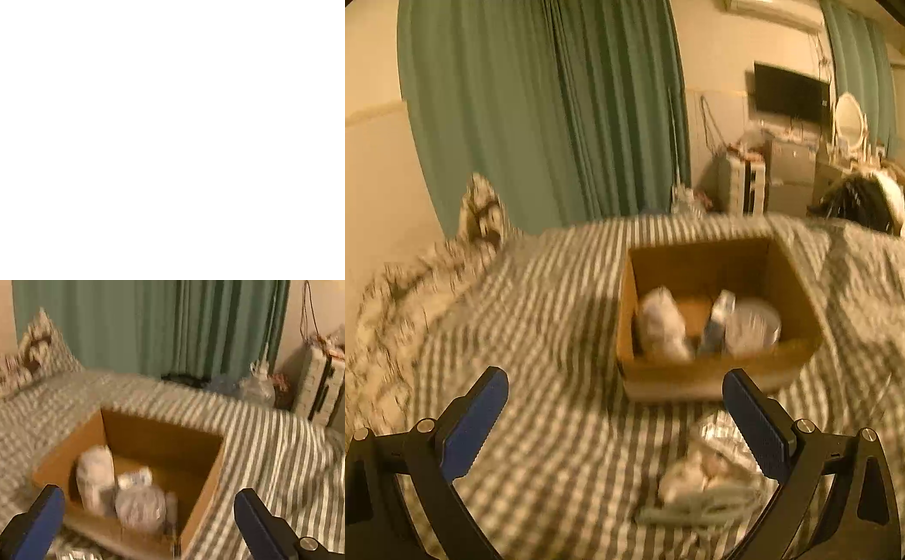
1. Find the distance between the open cardboard box at pixel (201, 503) and the camera. Roughly is fine.
~30 cm
2. Depth ordering question: point (340, 345) in front of the round silvery container at pixel (141, 507) relative to the camera? Yes or no?
no
3. Please determine how far apart point (250, 398) and the striped sheet at pixel (297, 473) are. Roughly is fine.
~118 cm
4. Give me the range from the camera to the striped sheet at pixel (297, 473). Roughly is fine.
~44 cm
5. So how far away from us is point (322, 523) in this picture? Roughly is fine.
~32 cm
6. What's the camera-distance offset of point (73, 346) beyond point (56, 546)? Roughly is fine.
~81 cm
7. Which of the white bag at pixel (94, 476) and point (105, 313) is at the greater distance from the camera?
point (105, 313)
